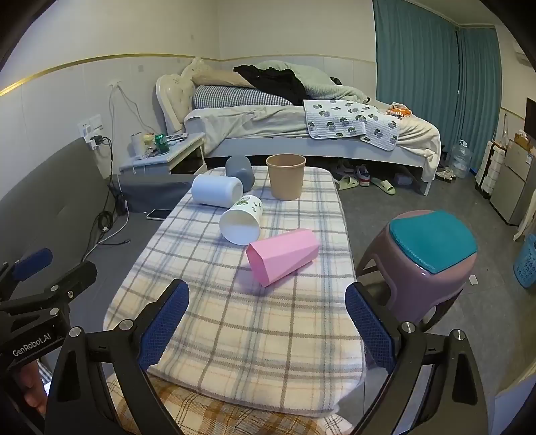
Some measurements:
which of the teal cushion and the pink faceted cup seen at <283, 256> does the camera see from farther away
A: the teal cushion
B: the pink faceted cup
A
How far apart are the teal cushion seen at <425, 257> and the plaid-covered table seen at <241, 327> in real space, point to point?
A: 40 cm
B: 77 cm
A
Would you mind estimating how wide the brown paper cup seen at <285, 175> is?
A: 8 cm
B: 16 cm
A
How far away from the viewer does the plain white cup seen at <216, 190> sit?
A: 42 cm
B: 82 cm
A
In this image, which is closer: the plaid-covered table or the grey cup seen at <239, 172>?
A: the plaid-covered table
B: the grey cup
A
